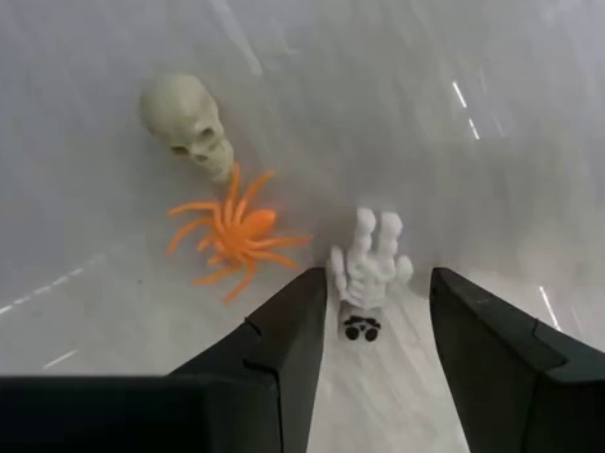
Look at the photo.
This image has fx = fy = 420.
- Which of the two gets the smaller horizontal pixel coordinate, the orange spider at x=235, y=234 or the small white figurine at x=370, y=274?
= the orange spider
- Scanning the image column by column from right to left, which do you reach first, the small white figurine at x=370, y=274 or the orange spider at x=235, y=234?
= the small white figurine
